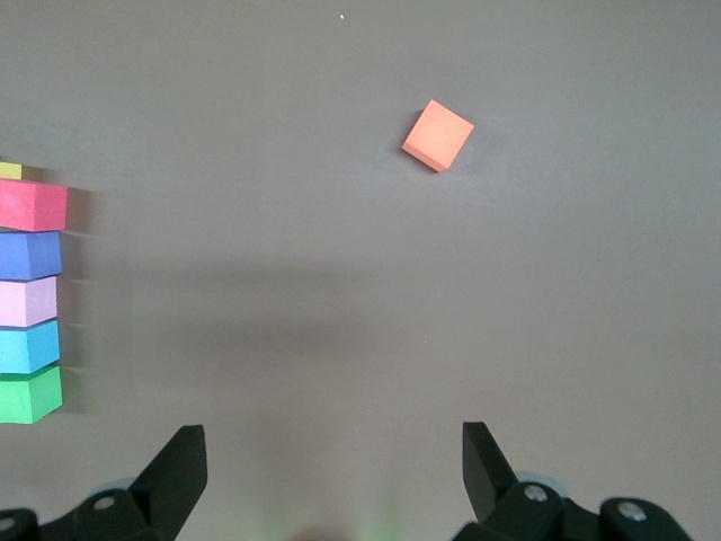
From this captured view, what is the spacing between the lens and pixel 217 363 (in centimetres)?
63.8

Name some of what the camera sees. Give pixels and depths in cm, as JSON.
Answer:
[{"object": "orange cube", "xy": [438, 135], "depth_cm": 52.8}]

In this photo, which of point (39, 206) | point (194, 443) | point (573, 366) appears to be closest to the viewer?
point (194, 443)

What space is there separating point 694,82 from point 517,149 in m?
0.243

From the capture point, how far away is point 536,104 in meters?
0.577

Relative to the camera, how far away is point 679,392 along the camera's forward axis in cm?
63.5

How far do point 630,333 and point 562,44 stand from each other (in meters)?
0.409

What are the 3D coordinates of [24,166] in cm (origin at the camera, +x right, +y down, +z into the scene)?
(-47.0, -14.7, 59.8)

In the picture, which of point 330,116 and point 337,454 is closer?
point 330,116

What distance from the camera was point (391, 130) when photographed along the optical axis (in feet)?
1.917

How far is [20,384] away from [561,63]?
2.741 feet

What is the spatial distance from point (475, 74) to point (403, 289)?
0.302m

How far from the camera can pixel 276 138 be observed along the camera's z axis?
23.16 inches

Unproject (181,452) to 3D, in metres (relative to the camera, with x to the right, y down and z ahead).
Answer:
(-0.054, 0.054, 0.130)

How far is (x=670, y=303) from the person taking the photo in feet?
2.016

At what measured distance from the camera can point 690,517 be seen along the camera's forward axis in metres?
0.665

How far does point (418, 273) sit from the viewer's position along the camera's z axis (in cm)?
61.4

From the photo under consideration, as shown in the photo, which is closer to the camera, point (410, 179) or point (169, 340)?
point (410, 179)
